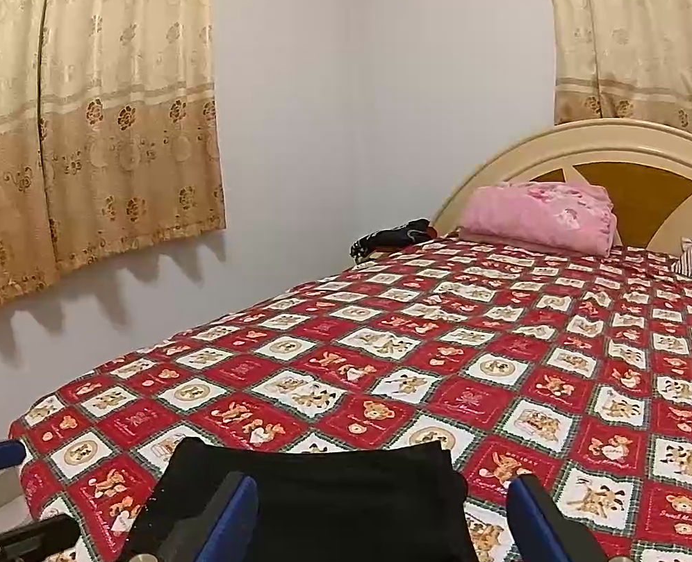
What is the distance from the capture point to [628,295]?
907 mm

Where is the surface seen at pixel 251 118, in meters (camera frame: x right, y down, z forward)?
(-0.422, -0.733, 1.779)

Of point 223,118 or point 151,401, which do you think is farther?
point 223,118

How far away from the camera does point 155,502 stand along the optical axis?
0.321m

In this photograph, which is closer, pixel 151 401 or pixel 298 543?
pixel 298 543

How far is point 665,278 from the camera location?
3.402 feet

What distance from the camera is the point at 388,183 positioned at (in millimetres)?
2247

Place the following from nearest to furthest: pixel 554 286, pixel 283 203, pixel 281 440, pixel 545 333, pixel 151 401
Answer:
1. pixel 281 440
2. pixel 151 401
3. pixel 545 333
4. pixel 554 286
5. pixel 283 203

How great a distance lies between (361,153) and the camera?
2312 mm

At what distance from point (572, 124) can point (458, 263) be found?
3.112 ft

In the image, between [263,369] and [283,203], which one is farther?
[283,203]

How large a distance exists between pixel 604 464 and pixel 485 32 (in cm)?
199.7

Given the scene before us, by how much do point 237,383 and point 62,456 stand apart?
0.286m

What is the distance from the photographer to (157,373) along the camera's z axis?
0.658 metres

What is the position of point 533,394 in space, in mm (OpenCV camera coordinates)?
(246, 143, 506)

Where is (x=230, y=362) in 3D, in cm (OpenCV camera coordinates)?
(-19.2, 12.9, 68.0)

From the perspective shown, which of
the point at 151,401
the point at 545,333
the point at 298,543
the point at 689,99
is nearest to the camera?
the point at 298,543

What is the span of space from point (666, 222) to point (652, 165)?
239 millimetres

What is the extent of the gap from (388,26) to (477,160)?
0.918 meters

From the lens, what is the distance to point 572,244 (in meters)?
1.311

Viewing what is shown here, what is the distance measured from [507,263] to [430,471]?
1028mm

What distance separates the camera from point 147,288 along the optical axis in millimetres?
1524

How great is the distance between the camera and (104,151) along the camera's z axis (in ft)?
4.067
